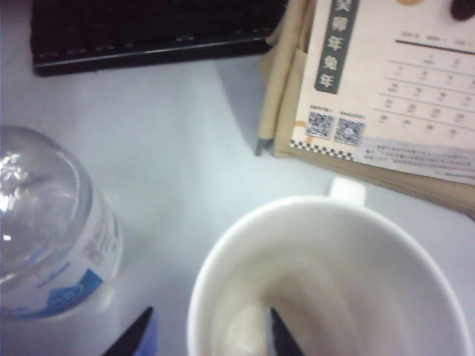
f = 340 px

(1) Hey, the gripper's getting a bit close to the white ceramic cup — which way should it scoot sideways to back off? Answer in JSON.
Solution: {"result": "left"}
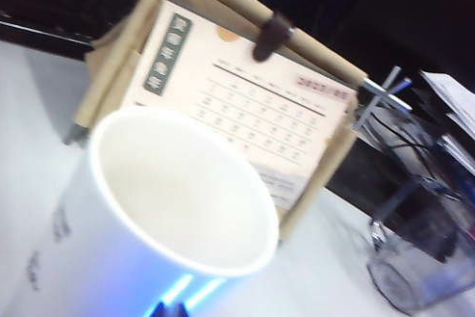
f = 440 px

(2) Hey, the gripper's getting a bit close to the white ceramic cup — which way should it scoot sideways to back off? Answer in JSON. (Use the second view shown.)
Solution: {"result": "right"}
